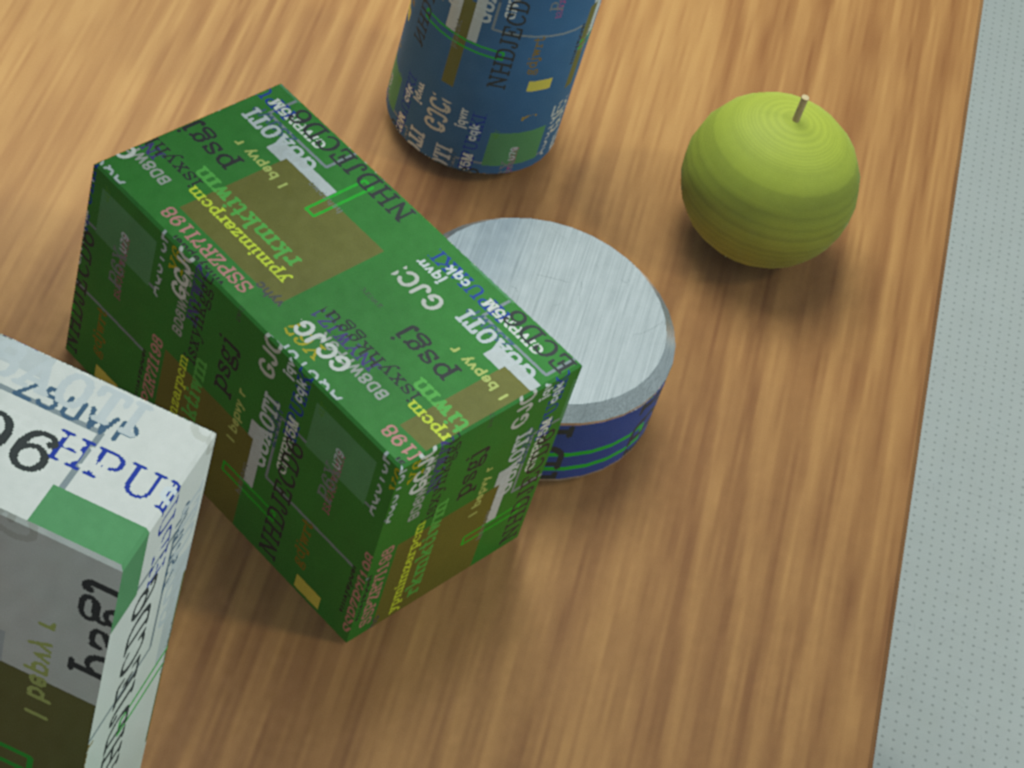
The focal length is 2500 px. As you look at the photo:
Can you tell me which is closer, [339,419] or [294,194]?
[339,419]

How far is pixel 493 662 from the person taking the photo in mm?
712

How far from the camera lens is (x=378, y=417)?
657mm

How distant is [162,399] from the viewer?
0.721 metres

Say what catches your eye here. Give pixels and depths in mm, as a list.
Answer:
- box [318, 354]: 667 mm

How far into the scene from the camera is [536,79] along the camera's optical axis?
811 millimetres

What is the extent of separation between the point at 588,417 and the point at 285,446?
0.333 feet

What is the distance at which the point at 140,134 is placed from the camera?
82.1 cm

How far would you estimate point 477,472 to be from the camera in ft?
2.251

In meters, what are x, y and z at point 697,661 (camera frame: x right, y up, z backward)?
(0.054, -0.081, -0.729)

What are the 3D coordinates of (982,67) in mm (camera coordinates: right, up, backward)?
(471, 317, -2502)

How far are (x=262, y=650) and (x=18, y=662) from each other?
0.196m

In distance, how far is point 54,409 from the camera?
492 millimetres

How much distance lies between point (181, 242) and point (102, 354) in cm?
6.9

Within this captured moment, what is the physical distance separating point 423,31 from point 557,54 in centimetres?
4.4

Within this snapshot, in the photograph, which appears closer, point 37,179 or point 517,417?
point 517,417

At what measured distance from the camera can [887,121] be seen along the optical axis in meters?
0.917

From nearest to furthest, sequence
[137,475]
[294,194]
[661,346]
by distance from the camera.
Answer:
1. [137,475]
2. [294,194]
3. [661,346]
